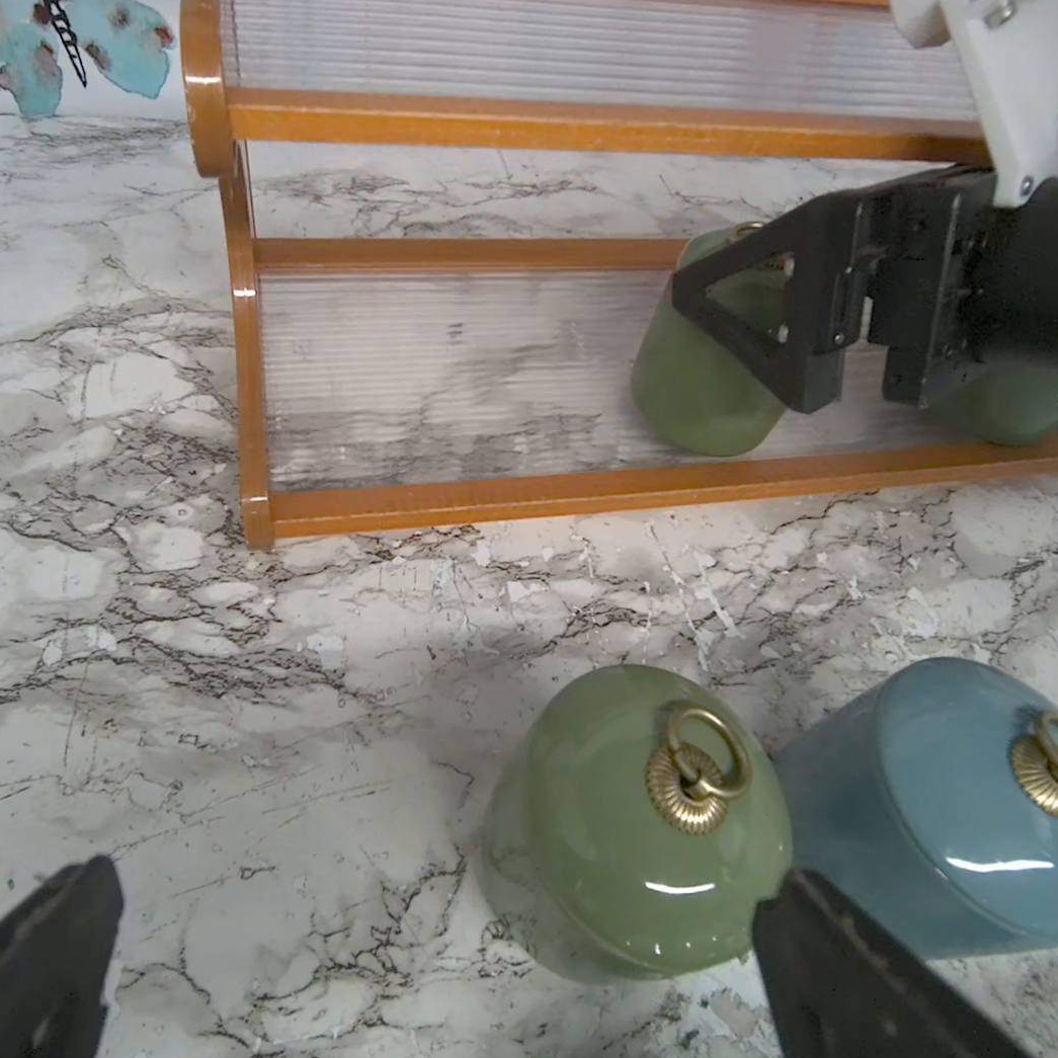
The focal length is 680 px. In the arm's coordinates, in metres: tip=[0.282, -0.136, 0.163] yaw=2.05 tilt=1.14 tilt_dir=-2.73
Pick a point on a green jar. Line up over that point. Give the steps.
Green jar: pixel (635, 857)
Where the gripper would land: (363, 994)
Gap right in the picture ≈ 0.061 m
Gap up in the picture ≈ 0.021 m
Picture right, in the arm's axes = (cos(yaw), sin(yaw)) = (cos(2.05), sin(2.05)) = (-0.461, 0.887)
Picture up, in the arm's axes = (-sin(yaw), cos(yaw)) = (-0.887, -0.461)
Move = gap right × picture right + gap up × picture up = 0.061 × (-0.461, 0.887) + 0.021 × (-0.887, -0.461) = (-0.047, 0.044) m
Goal = tip + move = (0.282, -0.136) + (-0.047, 0.044) = (0.235, -0.092) m
Length of the move = √((-0.047)² + 0.044²) = 0.064 m
Lined up already (within 0.02 m)? 0.064 ≥ 0.02, so no
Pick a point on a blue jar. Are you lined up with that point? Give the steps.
Blue jar: pixel (959, 810)
Where the gripper would land: (363, 994)
Gap right in the picture ≈ 0.157 m
Gap up in the picture ≈ 0.035 m
Picture right, in the arm's axes = (cos(yaw), sin(yaw)) = (cos(2.05), sin(2.05)) = (-0.461, 0.887)
Picture up, in the arm's axes = (-sin(yaw), cos(yaw)) = (-0.887, -0.461)
Move = gap right × picture right + gap up × picture up = 0.157 × (-0.461, 0.887) + 0.035 × (-0.887, -0.461) = (-0.103, 0.123) m
Goal = tip + move = (0.282, -0.136) + (-0.103, 0.123) = (0.179, -0.013) m
Length of the move = √((-0.103)² + 0.123²) = 0.160 m
Lined up (within 0.02 m)? 0.160 ≥ 0.02, so no
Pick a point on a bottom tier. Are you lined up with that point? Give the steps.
Bottom tier: pixel (445, 354)
Where the gripper would land: (363, 994)
Gap right in the picture ≈ 0.029 m
Gap up in the picture ≈ 0.276 m
Picture right, in the arm's axes = (cos(yaw), sin(yaw)) = (cos(2.05), sin(2.05)) = (-0.461, 0.887)
Picture up, in the arm's axes = (-sin(yaw), cos(yaw)) = (-0.887, -0.461)
Move = gap right × picture right + gap up × picture up = 0.029 × (-0.461, 0.887) + 0.276 × (-0.887, -0.461) = (-0.258, -0.102) m
Goal = tip + move = (0.282, -0.136) + (-0.258, -0.102) = (0.024, -0.238) m
Length of the move = √((-0.258)² + (-0.102)²) = 0.277 m
Lined up (within 0.02 m)? 0.277 ≥ 0.02, so no
